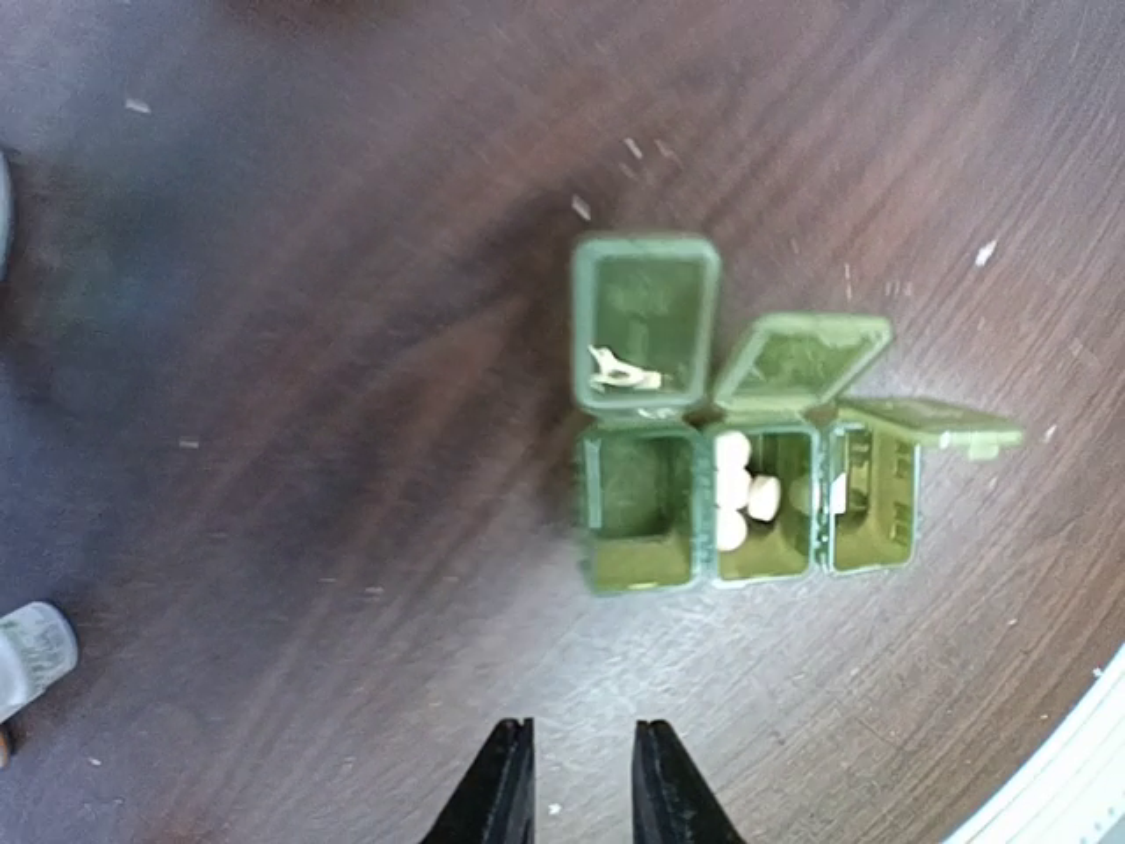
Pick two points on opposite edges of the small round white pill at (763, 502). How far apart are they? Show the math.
True size ≈ 1.2 cm
Endpoints: (761, 521), (767, 477)
Apparent size = sqrt((767 - 761)^2 + (521 - 477)^2) = 44 px
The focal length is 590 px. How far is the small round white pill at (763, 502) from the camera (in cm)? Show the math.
Depth = focal length * true size / apparent size = 590 * 1.2 / 44 = 16.1 cm
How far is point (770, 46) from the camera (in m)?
0.138
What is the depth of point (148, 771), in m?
0.167
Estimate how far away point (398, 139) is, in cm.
14.1
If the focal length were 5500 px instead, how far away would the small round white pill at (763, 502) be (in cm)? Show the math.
Depth = focal length * true size / apparent size = 5500 * 1.2 / 44 = 150.0 cm
